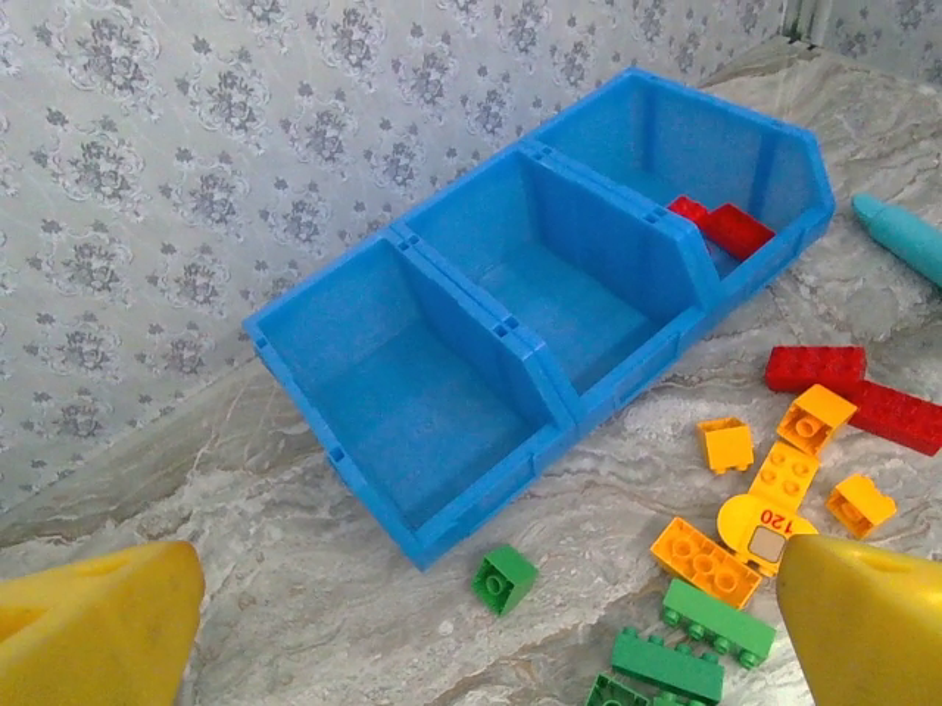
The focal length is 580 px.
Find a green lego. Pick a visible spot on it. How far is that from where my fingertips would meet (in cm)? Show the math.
Where the fingertips would meet: pixel (486, 571), depth ≈ 9.3 cm
Green lego: pixel (711, 621), depth ≈ 35.3 cm
Forward = object depth − fingertip depth = 35.3 − 9.3 = 26.0 cm
Right of the fingertips ≈ 14.3 cm
Down from the fingertips ≈ 13.0 cm
Distance = √(forward² + right² + down²) = √(26.0² + 14.3² + 13.0²) = 32.4 cm
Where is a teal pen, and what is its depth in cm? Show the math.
Pixel: (901, 231)
Edge pixels: (891, 250), (914, 217)
Size in pixels = √((914 − 891)² + (250 − 217)²) = 40 px
Actual size ≈ 3.3 cm
Distance from the camera = focal length × actual size / size in pixels = 580 × 3.3 / 40 = 47.9 cm
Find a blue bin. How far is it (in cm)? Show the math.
Pixel: (433, 411)
Edge pixels: (336, 264), (500, 508)
Size in pixels = √((500 − 336)² + (508 − 264)²) = 294 px
Actual size ≈ 24.7 cm
Distance from the camera = focal length × actual size / size in pixels = 580 × 24.7 / 294 = 48.7 cm
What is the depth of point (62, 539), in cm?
53.1
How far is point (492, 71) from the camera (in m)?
0.589
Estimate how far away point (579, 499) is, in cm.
44.7
